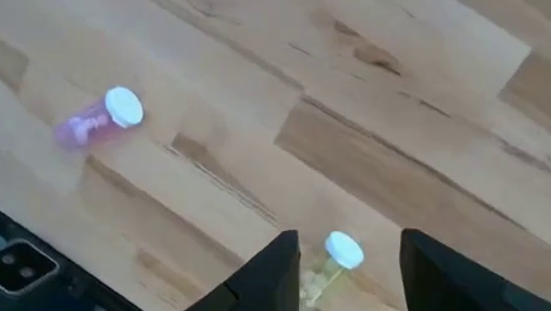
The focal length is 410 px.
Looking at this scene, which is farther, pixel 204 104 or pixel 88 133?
pixel 88 133

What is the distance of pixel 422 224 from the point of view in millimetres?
259

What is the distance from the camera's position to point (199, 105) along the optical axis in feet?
0.958

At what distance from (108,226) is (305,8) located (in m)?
0.225

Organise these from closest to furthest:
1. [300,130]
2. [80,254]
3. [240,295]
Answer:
[240,295] → [300,130] → [80,254]

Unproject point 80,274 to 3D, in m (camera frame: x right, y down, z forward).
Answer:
(-0.160, 0.099, 0.349)

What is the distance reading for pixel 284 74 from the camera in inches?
10.61

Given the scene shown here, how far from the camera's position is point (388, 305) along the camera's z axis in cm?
27.7

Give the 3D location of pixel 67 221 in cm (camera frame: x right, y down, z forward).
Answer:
(-16.8, 5.4, 34.8)

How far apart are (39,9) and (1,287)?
20.0 cm

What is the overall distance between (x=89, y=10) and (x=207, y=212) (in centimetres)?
16.3

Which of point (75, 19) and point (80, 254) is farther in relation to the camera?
point (80, 254)

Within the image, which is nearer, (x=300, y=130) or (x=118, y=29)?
(x=300, y=130)

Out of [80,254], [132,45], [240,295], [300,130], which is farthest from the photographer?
[80,254]

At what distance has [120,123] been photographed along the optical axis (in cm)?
29.0

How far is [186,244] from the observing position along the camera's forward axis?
1.040ft

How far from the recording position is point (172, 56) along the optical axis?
0.291 meters

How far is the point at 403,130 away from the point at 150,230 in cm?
20.5

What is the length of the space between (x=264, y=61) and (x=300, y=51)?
2.5 centimetres

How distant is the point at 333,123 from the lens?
26.5 centimetres

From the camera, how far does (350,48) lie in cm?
25.4

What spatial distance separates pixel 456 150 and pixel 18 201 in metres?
0.347

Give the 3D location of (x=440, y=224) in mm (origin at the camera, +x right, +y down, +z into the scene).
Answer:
(107, 45, 256)
